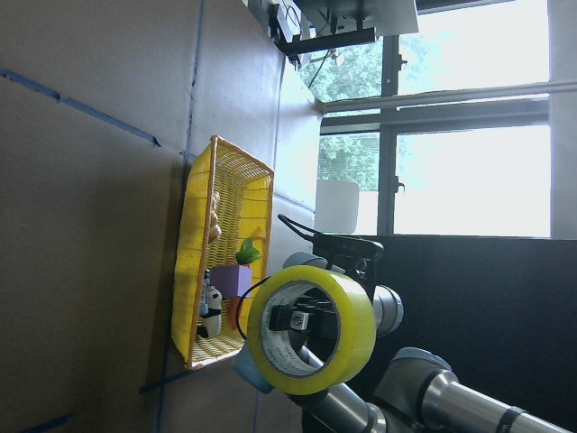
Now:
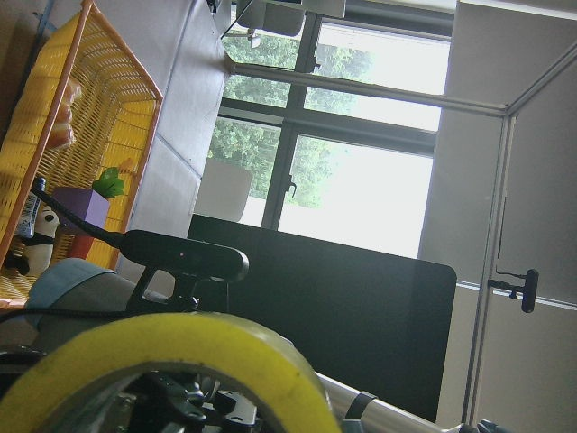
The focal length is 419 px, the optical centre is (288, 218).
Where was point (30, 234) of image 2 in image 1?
[206, 312]
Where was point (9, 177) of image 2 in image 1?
[187, 276]
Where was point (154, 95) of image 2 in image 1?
[268, 172]
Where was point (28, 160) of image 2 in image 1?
[197, 261]
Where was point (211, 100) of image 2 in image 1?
[311, 144]
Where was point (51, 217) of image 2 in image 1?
[217, 295]
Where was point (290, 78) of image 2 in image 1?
[379, 102]
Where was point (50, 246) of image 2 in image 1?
[219, 315]
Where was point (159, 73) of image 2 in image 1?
[266, 147]
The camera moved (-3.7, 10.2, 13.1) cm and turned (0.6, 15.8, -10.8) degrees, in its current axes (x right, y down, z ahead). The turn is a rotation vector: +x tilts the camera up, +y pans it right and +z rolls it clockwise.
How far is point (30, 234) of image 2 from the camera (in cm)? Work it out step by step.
In image 1: (206, 312)
Lens distortion: small
Corrected for the turn = (206, 312) rotated by (-0.6, -15.8, 10.8) degrees = (57, 296)
Disparity in y = 296 - 234 = 62 px
Pixels from centre = 296 - 218 = 78 px
Depth = (focal length * move down - pixels from centre * move ahead) / disparity = (419 * 10.2 - 78 * 13.1) / 62 = (4273.8 - 1021.8) / 62 = 3252 / 62 = 52.5 cm
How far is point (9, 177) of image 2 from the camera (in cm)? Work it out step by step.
In image 1: (187, 276)
Lens distortion: small
Corrected for the turn = (187, 276) rotated by (-0.6, -15.8, 10.8) degrees = (42, 253)
Disparity in y = 253 - 177 = 76 px
Pixels from centre = 253 - 218 = 35 px
Depth = (focal length * move down - pixels from centre * move ahead) / disparity = (419 * 10.2 - 35 * 13.1) / 76 = (4273.8 - 458.5) / 76 = 3815.3 / 76 = 50.2 cm
